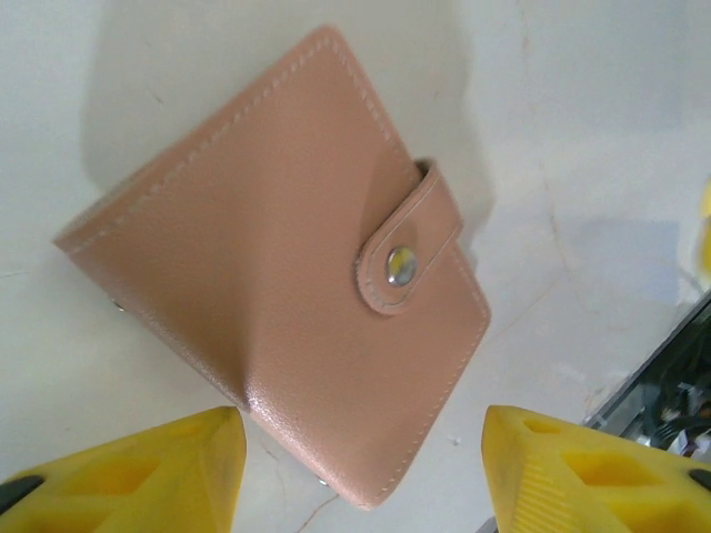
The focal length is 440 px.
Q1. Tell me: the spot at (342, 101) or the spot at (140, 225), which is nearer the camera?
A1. The spot at (140, 225), it seems.

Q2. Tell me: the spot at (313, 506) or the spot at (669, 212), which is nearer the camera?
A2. The spot at (313, 506), it seems.

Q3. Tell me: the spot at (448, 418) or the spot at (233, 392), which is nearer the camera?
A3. The spot at (233, 392), it seems.

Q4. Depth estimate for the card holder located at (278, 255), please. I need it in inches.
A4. It's about 3.6 inches away.

